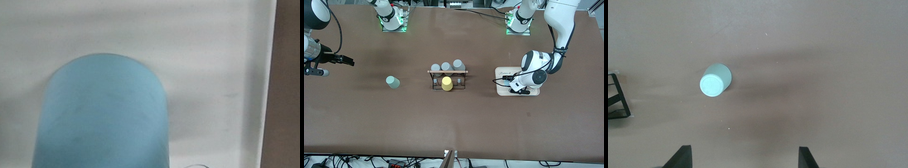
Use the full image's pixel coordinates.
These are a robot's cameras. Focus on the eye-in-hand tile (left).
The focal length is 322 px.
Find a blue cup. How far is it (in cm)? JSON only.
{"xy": [99, 156], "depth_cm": 12.0}
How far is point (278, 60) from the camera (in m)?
0.192
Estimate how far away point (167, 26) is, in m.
0.175
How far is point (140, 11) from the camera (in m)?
0.171
